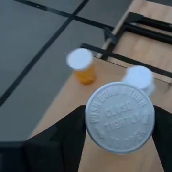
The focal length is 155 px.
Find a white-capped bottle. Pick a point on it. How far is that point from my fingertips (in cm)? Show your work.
Where the fingertips would meet: at (120, 114), depth: about 11.0 cm
White-capped bottle: at (120, 117), depth: about 9.5 cm
Ahead = object depth - fingertip depth = 9.5 - 11.0 = -1.5 cm
Right of the fingertips: about -0.1 cm
Down from the fingertips: about -0.1 cm
Straight-line distance = sqrt(ahead^2 + right^2 + down^2) = sqrt((-1.5)^2 + (-0.1)^2 + (-0.1)^2) = 1.5 cm
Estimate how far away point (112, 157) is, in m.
0.255
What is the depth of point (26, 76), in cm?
156.1
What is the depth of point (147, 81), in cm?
22.0
